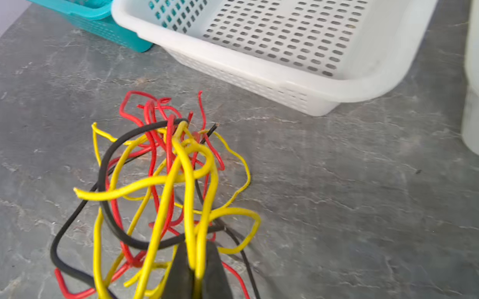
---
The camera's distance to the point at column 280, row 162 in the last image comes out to 26.7 cm.
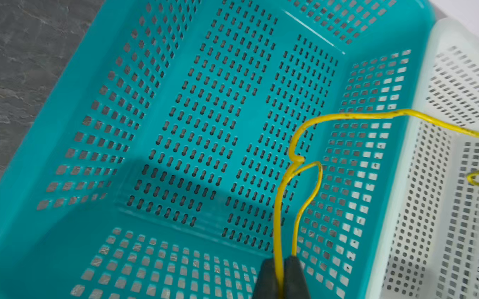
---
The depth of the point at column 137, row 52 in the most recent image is 18.6 cm.
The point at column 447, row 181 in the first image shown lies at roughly 24.3 cm from the camera.
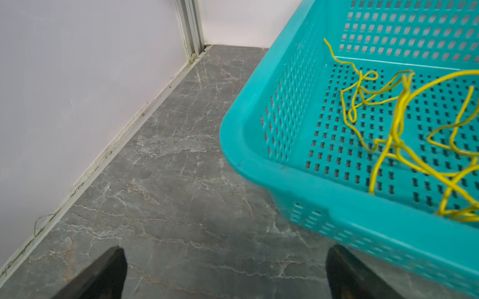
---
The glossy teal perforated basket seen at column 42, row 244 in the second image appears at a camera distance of 17.2 cm.
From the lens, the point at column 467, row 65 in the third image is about 29.3 cm away.
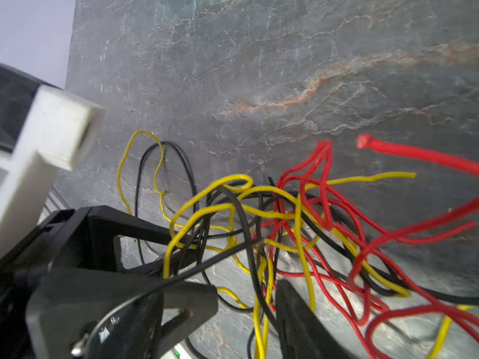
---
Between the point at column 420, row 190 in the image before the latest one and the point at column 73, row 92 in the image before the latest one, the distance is 37.8 cm.
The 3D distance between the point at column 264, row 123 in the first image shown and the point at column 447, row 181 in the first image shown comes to 15.1 cm.
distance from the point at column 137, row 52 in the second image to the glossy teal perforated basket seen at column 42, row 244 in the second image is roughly 13.1 cm
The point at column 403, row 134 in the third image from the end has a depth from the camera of 20.0 cm.
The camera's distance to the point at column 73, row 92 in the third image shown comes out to 23.6 cm.
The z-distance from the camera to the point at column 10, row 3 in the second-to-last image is 16.9 cm.
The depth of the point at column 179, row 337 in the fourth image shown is 11.2 cm.
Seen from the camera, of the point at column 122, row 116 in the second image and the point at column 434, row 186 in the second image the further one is the point at column 434, row 186 in the second image.
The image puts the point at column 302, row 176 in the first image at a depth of 26.0 cm.
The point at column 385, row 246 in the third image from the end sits 18.9 cm from the camera.
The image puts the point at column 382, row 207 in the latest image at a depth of 14.8 cm.
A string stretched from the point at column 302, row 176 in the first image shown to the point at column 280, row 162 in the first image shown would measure 2.3 cm.
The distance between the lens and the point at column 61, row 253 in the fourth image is 10.0 cm.
